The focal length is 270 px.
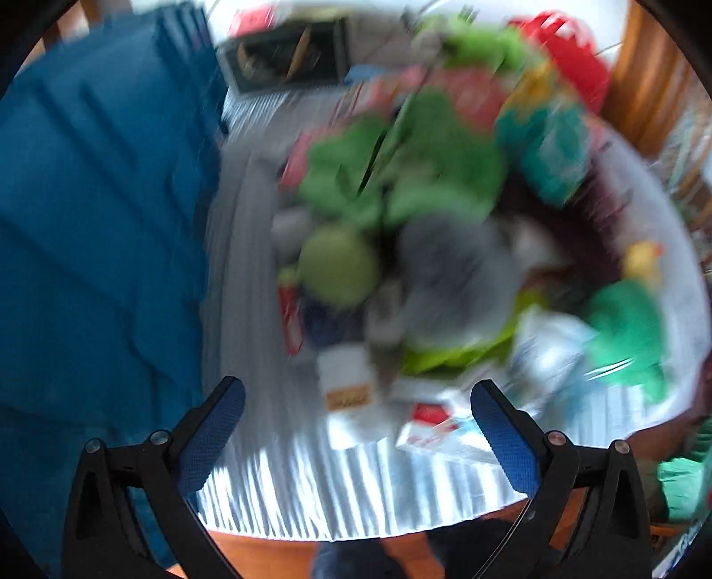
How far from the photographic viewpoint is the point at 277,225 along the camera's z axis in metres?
0.255

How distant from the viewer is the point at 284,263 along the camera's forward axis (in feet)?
0.911

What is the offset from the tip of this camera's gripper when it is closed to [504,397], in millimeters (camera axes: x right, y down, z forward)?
(55, 1, -46)

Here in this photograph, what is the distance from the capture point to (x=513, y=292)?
0.161 meters

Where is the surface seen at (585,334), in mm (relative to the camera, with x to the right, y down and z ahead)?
(172, 25, 149)

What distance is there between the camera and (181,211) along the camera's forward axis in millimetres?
156

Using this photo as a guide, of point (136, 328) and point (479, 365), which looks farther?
point (479, 365)

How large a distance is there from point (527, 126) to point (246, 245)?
0.307m

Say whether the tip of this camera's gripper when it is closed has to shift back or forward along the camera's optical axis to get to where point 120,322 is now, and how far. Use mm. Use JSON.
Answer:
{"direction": "back", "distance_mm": 36}

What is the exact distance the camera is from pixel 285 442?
0.211 metres

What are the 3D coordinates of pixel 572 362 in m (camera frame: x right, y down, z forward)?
(0.165, 0.047, 0.155)

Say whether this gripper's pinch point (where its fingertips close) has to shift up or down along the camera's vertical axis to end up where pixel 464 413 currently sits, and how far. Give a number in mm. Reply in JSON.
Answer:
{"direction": "down", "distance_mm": 43}

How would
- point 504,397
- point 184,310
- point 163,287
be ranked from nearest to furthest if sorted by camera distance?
point 504,397, point 163,287, point 184,310

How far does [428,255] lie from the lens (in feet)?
0.557

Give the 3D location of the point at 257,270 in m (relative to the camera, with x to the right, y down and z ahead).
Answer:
(-0.105, -0.032, 0.279)

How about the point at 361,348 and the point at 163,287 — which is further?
the point at 361,348

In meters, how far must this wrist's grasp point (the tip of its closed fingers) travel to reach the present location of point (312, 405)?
0.114

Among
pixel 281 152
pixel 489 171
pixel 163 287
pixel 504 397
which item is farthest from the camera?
pixel 281 152

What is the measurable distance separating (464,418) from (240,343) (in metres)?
0.209

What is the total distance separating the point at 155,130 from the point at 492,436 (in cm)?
24.5

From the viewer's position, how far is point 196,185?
0.576ft

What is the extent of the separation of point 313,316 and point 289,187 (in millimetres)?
142

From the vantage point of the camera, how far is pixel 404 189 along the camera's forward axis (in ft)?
0.652

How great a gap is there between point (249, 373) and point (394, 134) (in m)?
0.282

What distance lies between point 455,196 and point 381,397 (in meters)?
0.167

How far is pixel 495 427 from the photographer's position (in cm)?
8.1
